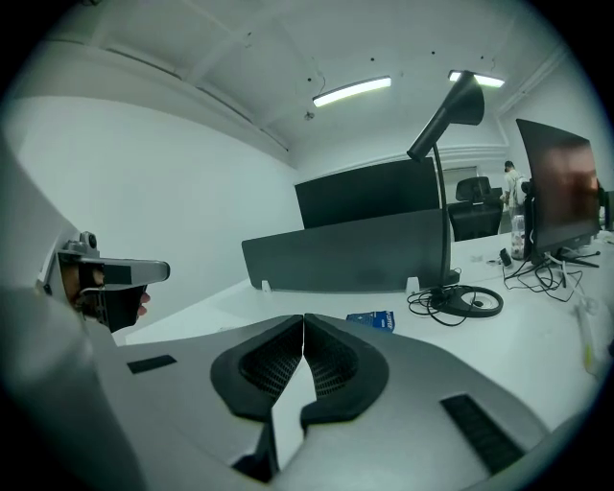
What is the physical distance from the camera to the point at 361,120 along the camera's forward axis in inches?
100.71

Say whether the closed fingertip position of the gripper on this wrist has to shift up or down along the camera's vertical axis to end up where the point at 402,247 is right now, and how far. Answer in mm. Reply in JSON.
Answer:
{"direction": "up", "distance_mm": 35}

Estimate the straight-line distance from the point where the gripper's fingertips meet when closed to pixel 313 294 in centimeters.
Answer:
46.3

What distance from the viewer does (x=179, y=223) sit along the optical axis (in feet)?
3.512

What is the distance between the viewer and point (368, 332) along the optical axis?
73 millimetres

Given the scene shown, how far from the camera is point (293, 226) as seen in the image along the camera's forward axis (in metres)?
2.868

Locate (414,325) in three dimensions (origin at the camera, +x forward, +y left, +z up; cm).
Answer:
(26.0, -25.0, -19.4)

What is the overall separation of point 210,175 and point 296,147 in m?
2.729

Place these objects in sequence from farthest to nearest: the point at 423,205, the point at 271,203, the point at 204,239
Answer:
the point at 271,203, the point at 204,239, the point at 423,205

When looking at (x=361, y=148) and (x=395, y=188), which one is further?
(x=361, y=148)

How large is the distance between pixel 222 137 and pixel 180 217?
1315 millimetres

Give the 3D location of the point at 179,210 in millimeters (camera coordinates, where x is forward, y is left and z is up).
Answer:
(1080, 1174, 291)

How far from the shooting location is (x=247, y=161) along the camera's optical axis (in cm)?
198.0

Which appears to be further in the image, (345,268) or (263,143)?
(263,143)

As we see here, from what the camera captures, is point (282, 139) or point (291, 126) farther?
point (282, 139)

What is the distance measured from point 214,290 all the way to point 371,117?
415.7cm

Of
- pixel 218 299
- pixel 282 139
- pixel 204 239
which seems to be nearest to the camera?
pixel 218 299

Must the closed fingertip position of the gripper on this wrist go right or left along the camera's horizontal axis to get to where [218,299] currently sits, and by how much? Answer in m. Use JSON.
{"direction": "left", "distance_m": 0.427}

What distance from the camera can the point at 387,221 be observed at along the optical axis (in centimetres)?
39.3

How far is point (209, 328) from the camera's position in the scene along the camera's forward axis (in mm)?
383

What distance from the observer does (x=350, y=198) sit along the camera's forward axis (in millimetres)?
573

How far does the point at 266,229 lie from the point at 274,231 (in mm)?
206

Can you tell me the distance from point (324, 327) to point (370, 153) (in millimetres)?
3497

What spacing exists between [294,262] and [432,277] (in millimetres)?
479

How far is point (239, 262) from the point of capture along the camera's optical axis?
5.284 ft

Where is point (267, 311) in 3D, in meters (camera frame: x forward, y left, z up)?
(0.471, 0.138, -0.244)

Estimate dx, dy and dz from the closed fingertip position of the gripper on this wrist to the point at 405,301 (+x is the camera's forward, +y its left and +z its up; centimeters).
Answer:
(25.5, -29.9, -12.4)
